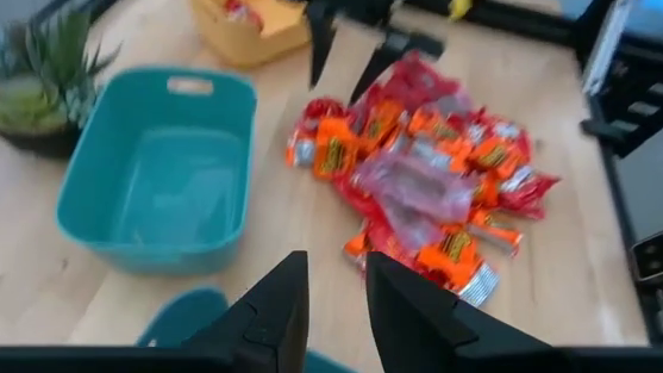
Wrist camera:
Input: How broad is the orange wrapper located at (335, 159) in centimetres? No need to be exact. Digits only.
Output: 5
